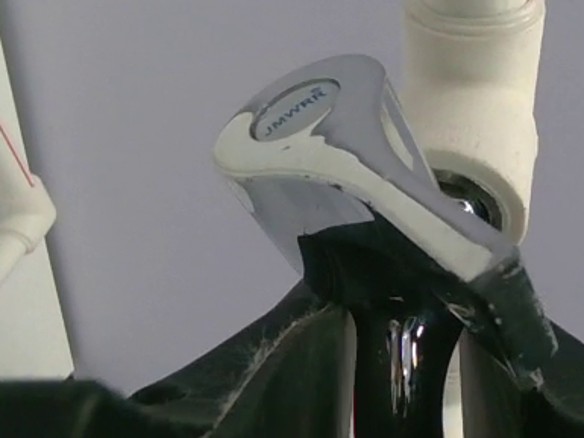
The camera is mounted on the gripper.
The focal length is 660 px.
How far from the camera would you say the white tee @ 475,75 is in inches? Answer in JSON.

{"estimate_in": 5.7}

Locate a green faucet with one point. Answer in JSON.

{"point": null}

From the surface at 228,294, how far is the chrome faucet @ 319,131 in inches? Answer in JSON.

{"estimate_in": 22.1}

